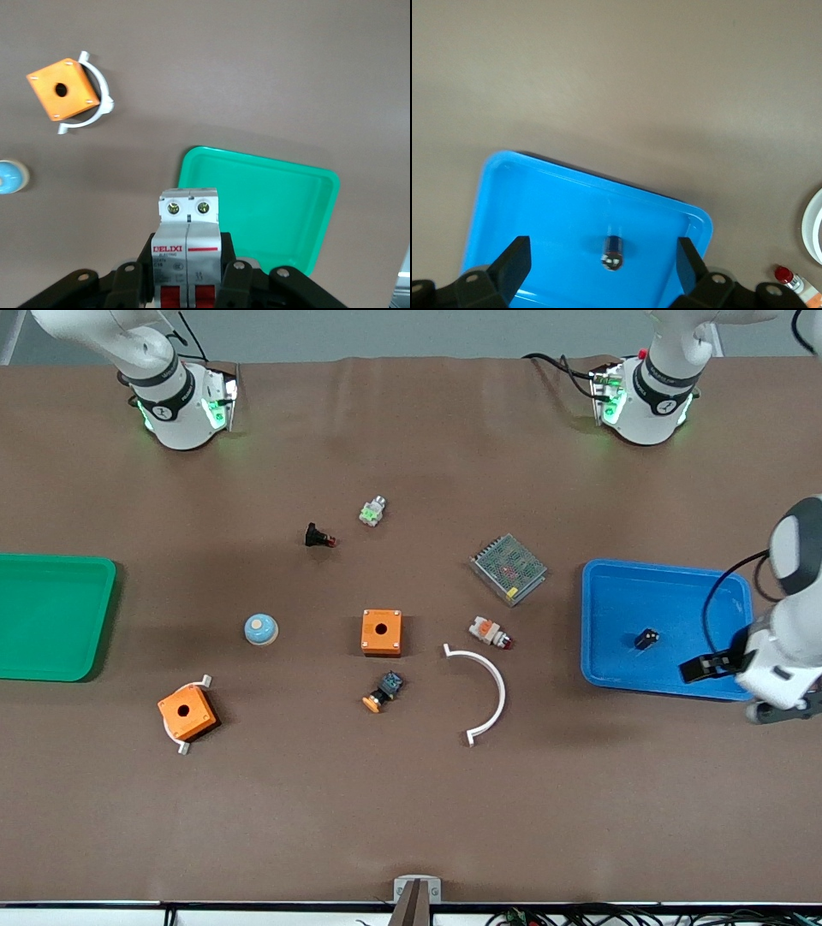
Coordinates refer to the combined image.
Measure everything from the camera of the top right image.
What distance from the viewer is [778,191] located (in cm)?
37.2

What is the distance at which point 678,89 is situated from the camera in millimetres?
348

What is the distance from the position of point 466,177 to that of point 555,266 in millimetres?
195

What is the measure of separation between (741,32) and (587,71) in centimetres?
21.8

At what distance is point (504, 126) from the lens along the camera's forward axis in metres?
0.358

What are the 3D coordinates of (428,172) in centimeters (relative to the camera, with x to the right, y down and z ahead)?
(-28.7, 2.4, 37.0)

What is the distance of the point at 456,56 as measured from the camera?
1.121ft

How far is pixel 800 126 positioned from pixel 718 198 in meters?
0.156

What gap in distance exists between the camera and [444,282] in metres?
0.400

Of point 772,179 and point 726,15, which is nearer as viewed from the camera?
point 726,15

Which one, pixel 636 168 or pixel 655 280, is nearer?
pixel 636 168

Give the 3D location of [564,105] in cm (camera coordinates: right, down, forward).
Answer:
(-7.8, -7.3, 35.3)

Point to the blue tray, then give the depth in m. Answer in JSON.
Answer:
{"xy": [540, 206], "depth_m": 0.376}

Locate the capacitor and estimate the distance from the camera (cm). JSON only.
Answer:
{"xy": [612, 252], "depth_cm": 34.1}

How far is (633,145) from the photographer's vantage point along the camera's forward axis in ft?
1.187

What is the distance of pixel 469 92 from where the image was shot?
35.0cm

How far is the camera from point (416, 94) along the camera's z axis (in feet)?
1.150

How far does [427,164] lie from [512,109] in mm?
155
